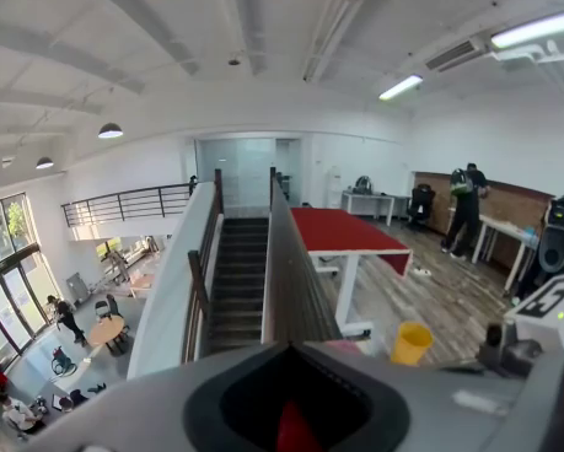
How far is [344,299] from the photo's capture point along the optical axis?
0.99 metres

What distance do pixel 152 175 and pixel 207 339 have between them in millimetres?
3750

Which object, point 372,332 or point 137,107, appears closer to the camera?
point 372,332

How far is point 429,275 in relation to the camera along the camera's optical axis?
1.69 metres

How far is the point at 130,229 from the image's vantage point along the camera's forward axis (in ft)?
12.89

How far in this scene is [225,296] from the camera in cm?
296.2

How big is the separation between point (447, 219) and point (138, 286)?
314.74 inches

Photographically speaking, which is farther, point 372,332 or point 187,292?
point 187,292

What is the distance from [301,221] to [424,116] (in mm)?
4401

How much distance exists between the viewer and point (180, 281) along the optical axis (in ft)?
7.00

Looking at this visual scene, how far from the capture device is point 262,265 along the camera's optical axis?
3.35 meters

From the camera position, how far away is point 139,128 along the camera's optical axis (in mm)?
3447

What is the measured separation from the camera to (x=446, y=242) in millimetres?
2361

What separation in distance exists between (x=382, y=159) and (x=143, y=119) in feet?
18.28

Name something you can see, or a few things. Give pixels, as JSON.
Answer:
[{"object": "handrail", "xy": [289, 278]}]

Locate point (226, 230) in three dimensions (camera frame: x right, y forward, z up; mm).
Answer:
(-1191, 3904, -78)

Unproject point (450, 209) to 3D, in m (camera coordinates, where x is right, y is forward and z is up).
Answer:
(2.857, 2.524, 0.373)
